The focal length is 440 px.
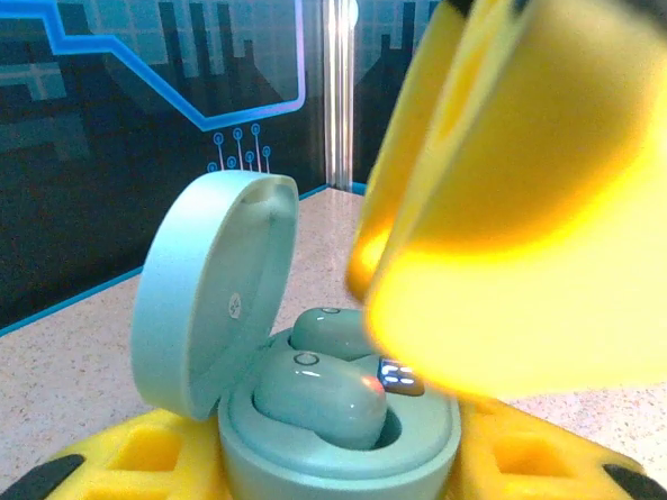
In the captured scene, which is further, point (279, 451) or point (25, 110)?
point (25, 110)

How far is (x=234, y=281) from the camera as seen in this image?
0.261ft

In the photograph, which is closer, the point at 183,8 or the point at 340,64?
the point at 183,8

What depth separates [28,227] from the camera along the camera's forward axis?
461 mm

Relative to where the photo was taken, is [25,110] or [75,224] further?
[75,224]

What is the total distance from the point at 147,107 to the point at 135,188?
0.328 ft

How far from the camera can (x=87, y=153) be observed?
49.0 centimetres

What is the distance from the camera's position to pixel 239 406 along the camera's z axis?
6.5 cm

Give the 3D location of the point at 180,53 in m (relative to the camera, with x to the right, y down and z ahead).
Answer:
(-0.192, -0.247, 0.550)

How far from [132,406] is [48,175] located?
0.275 meters

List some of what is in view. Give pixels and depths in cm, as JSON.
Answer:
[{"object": "mint charging case", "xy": [335, 463], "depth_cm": 5.5}]

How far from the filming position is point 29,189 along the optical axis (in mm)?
453

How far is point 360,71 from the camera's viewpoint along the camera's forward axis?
0.763 meters

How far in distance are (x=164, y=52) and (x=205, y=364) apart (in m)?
0.562

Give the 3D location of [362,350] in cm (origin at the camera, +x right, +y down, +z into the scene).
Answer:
(0.6, 1.9, 8.2)

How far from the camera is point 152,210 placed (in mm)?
574

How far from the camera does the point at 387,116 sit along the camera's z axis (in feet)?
2.519

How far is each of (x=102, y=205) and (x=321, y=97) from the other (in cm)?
42.6
